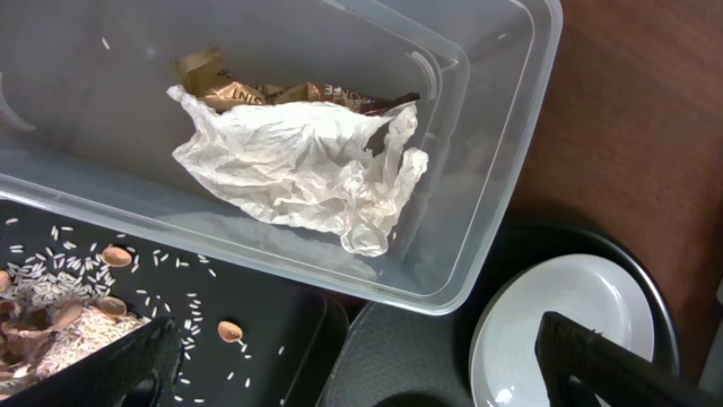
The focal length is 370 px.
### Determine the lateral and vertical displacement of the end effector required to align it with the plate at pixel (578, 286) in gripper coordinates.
20 centimeters to the right; 14 centimeters down

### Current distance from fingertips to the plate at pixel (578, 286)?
32 centimeters

